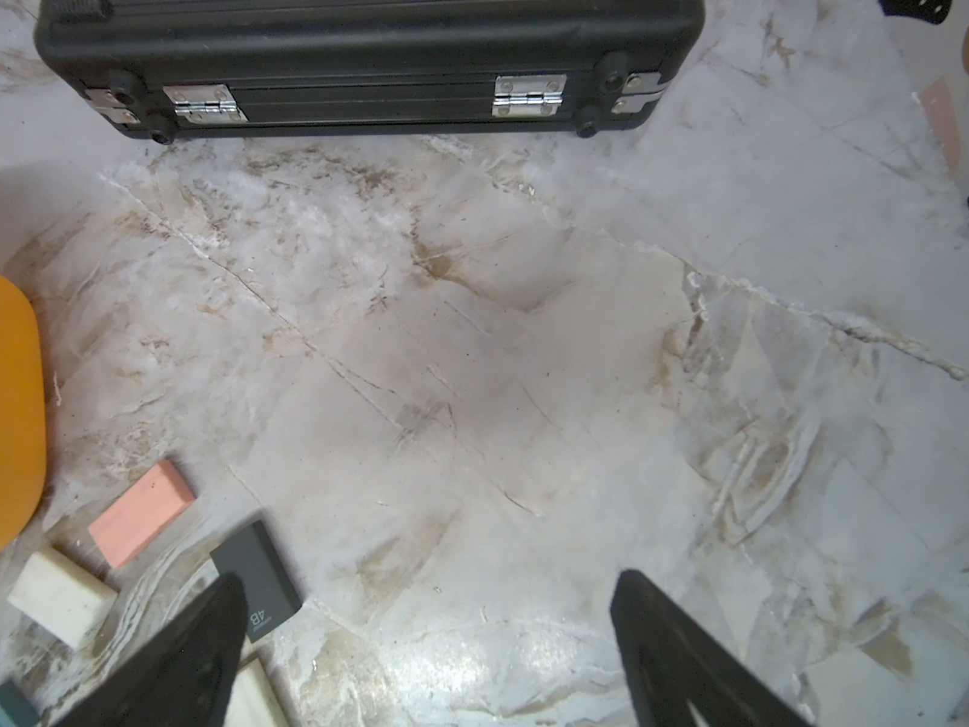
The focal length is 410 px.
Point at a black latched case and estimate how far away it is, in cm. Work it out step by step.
Pixel: (361, 56)
Endpoints: (53, 72), (677, 72)
Span in pixels = 677 − 53 = 624 px
True span ≈ 28.6 cm
Depth = focal length × true span / span in pixels = 410 × 28.6 / 624 = 18.8 cm
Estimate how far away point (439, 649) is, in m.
0.192
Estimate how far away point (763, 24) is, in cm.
23.0
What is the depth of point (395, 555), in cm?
19.9
